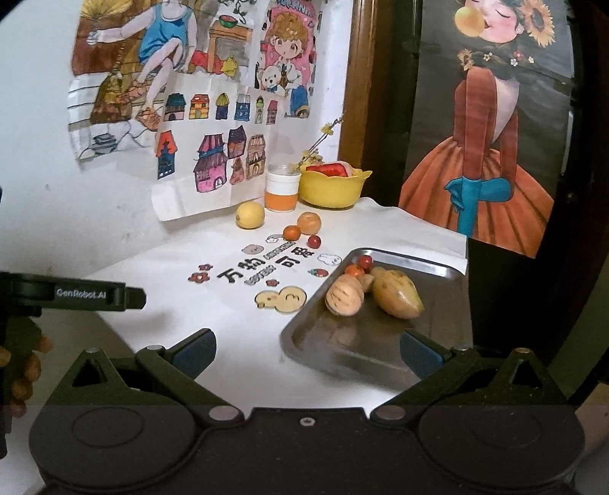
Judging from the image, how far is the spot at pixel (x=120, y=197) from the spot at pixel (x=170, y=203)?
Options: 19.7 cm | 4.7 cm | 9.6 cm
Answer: 9.6 cm
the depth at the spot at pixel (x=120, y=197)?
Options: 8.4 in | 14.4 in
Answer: 14.4 in
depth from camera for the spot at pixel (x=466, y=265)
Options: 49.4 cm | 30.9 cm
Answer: 49.4 cm
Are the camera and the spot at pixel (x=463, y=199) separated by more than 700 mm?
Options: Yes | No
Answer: Yes
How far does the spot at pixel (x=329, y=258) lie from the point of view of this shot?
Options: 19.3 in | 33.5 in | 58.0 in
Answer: 19.3 in
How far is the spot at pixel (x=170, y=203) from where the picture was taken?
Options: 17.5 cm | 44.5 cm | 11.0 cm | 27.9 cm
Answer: 44.5 cm
